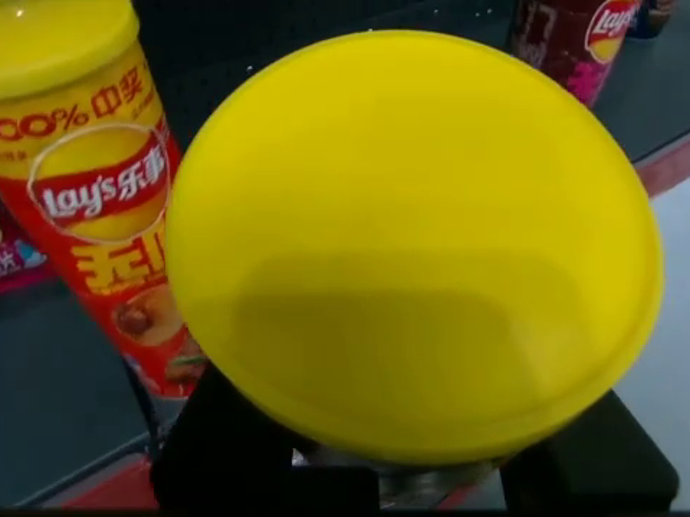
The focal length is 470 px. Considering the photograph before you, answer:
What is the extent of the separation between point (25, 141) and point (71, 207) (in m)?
0.026

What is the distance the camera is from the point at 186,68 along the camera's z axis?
43.9cm

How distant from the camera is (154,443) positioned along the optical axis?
266mm

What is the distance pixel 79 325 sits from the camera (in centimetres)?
31.9

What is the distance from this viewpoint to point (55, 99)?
133 millimetres

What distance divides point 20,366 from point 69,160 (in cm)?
22.1

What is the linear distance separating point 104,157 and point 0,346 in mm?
239

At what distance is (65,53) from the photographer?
127mm

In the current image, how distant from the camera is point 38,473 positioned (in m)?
0.254

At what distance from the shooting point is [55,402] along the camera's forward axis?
11.09 inches

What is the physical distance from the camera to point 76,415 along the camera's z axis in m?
0.276

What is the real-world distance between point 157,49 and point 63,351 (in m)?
0.272

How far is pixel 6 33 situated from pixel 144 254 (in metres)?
0.082

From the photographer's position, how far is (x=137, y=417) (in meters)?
0.273

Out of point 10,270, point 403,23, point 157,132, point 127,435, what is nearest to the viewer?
point 157,132

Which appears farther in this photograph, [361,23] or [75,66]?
[361,23]

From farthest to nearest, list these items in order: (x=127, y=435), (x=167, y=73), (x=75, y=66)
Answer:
1. (x=167, y=73)
2. (x=127, y=435)
3. (x=75, y=66)

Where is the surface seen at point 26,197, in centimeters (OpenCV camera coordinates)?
(-10.5, -2.0, 15.4)

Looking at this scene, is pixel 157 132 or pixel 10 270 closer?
pixel 157 132

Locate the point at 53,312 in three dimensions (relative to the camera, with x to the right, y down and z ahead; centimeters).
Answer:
(-20.4, 3.8, 32.7)

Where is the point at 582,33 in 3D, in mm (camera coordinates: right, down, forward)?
(138, -130, 269)

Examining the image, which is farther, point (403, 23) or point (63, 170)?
point (403, 23)

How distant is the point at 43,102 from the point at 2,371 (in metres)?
0.242
